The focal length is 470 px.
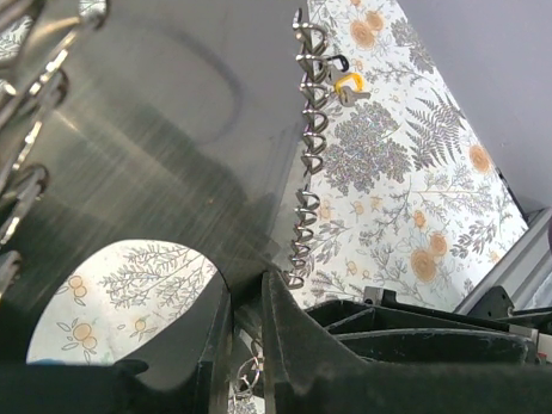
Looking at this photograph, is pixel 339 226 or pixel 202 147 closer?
pixel 202 147

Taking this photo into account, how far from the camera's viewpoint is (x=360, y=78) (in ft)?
1.873

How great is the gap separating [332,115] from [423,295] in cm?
22.5

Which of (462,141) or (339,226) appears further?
(462,141)

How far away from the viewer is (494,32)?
0.657 meters

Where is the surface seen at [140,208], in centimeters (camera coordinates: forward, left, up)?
(10.1, 3.0, 0.0)

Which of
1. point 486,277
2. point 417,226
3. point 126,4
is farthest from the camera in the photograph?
point 486,277

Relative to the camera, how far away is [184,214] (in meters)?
0.114

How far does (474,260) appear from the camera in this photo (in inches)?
22.99

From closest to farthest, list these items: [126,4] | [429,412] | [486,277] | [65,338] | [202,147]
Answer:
[429,412], [126,4], [202,147], [65,338], [486,277]

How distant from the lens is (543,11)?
2.000 ft

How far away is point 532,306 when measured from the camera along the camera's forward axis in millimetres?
614

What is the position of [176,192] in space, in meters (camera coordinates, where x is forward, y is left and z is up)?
(0.109, 0.024, 0.003)

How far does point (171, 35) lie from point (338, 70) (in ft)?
1.608

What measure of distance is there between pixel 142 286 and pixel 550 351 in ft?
0.893

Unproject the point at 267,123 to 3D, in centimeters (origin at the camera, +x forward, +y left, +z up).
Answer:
(12.3, 0.2, 2.2)

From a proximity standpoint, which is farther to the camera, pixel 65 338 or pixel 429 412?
pixel 65 338

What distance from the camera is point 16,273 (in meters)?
0.082

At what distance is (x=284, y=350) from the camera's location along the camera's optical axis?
0.274 ft

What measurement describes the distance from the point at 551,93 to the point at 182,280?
56.4cm

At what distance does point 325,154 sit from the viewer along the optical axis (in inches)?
19.88

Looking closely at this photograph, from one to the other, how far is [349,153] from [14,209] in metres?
0.468

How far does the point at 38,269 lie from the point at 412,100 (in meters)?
0.596
